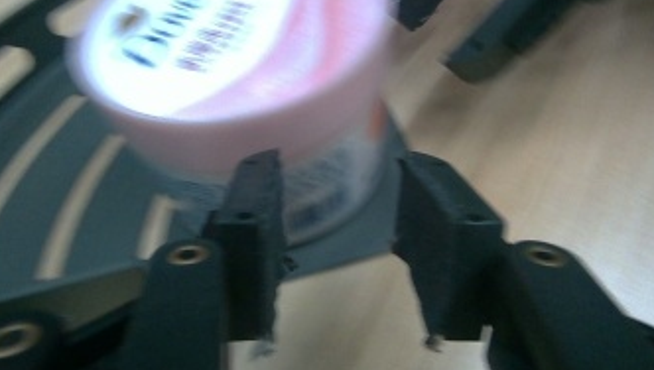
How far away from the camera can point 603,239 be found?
0.15 meters

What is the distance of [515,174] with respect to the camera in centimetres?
17.2

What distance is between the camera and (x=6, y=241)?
16.8 cm

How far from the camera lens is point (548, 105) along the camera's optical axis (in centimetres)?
19.1

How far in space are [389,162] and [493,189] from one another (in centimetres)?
4.1

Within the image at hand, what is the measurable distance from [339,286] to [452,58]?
8.7 cm

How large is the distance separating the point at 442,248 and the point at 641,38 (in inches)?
7.97

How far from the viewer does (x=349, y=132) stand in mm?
128

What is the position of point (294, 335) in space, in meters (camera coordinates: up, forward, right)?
(-0.050, 0.142, -0.011)

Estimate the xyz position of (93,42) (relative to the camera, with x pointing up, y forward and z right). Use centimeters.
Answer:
(4.3, 12.4, -7.1)

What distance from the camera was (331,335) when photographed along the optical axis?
0.14 metres

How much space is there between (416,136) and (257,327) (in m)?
0.13

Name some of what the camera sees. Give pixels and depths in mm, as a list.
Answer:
- dark fan-shaped slotted tray (10, 203): 179 mm
- pink Dove tub (239, 63): 115 mm

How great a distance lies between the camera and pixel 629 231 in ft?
0.51

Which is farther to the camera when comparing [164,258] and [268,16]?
[268,16]

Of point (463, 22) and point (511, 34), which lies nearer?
point (511, 34)

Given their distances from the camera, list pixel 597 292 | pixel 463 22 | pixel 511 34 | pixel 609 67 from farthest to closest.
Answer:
pixel 463 22
pixel 609 67
pixel 511 34
pixel 597 292

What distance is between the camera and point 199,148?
0.368ft
